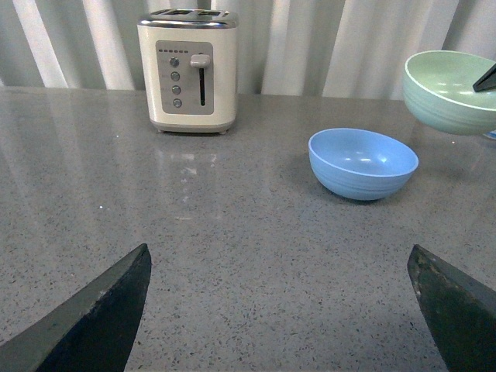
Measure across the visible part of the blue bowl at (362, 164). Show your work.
Real size ~ 12.4 cm
Endpoints: (311, 164), (418, 164)
Apparent size = 418 - 311 = 107 px
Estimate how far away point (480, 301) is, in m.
0.07
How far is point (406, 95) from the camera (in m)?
0.39
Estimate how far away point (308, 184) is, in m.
0.42
